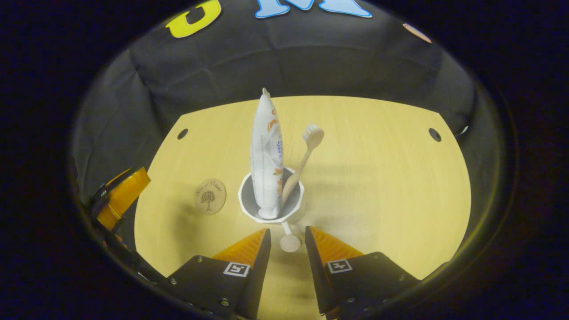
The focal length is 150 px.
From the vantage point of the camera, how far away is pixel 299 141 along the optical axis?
1.017ft

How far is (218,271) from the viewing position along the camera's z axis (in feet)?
0.20

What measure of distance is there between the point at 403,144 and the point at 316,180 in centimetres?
23.7

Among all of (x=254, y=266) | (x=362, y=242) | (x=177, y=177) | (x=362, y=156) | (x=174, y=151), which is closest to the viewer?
(x=254, y=266)

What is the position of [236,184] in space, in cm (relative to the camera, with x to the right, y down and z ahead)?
(-8.7, 2.2, 27.5)

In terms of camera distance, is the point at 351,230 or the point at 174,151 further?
the point at 174,151

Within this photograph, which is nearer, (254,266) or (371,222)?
(254,266)

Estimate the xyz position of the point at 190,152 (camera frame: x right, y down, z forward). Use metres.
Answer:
(-0.260, -0.069, 0.359)

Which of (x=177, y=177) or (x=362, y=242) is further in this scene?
(x=177, y=177)

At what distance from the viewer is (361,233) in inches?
7.49

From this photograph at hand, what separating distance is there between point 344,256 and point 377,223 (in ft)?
0.52

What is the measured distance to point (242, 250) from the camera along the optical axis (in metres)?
0.10

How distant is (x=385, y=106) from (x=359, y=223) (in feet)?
1.25

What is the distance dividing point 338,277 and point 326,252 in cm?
3.5

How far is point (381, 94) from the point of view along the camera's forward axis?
0.35 metres

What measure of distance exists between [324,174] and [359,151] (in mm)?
95

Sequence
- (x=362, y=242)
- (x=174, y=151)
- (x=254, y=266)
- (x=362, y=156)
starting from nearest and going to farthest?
(x=254, y=266)
(x=362, y=242)
(x=362, y=156)
(x=174, y=151)

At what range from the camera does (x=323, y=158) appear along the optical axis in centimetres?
27.7

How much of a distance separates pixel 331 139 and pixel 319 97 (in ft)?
0.66

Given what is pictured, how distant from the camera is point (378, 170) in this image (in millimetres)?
236

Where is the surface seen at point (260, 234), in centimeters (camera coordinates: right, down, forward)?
(-2.0, 6.6, 12.9)

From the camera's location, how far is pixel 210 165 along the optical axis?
12.40 inches

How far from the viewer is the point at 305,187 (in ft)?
0.84
